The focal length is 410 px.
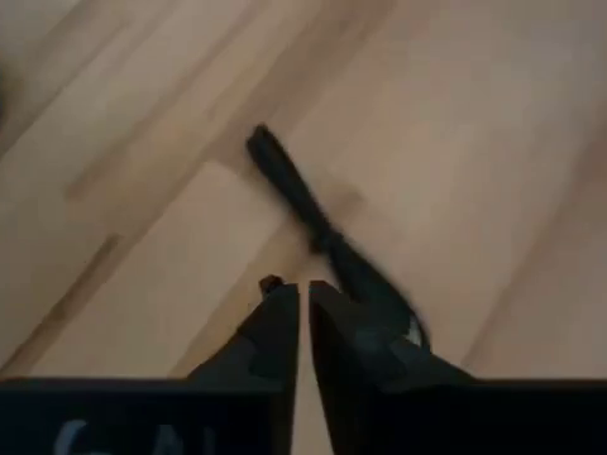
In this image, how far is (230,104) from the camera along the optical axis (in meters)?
0.182

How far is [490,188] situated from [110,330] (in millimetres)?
175

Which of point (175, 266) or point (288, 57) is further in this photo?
point (288, 57)

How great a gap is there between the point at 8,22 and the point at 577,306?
11.21 inches

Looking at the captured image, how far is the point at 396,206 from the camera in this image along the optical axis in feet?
0.604

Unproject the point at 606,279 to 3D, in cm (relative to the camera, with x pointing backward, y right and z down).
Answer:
(-19.1, 13.4, 2.3)

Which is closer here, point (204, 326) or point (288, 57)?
point (204, 326)

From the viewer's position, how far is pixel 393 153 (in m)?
0.188

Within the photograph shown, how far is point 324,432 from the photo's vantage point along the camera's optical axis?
0.163 meters

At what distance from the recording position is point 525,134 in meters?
0.199

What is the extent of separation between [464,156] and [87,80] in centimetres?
17.4

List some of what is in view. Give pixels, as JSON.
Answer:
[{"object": "thin black USB-C cable", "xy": [299, 201]}]

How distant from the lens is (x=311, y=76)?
0.623 feet

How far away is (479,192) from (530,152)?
33 mm

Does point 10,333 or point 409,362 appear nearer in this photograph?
point 409,362

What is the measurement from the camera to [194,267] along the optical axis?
16.8 cm

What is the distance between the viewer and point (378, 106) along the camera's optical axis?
191mm

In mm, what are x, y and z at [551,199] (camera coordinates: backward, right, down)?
(-195, 113, -13)
